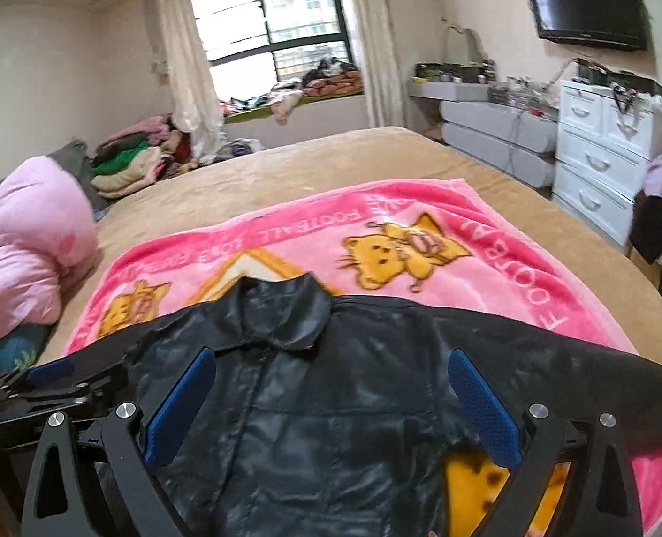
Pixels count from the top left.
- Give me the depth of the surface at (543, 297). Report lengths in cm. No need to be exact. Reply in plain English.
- The depth is 33 cm.
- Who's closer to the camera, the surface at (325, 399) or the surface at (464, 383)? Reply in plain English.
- The surface at (464, 383) is nearer.
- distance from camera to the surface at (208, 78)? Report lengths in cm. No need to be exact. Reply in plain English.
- 205 cm from the camera.
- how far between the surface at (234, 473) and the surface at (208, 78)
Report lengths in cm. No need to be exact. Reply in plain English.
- Looks like 288 cm.
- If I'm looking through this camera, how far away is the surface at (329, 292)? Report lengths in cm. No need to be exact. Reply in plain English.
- That's 41 cm.
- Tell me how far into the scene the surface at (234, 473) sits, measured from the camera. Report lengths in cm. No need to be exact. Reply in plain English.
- Roughly 23 cm from the viewpoint.
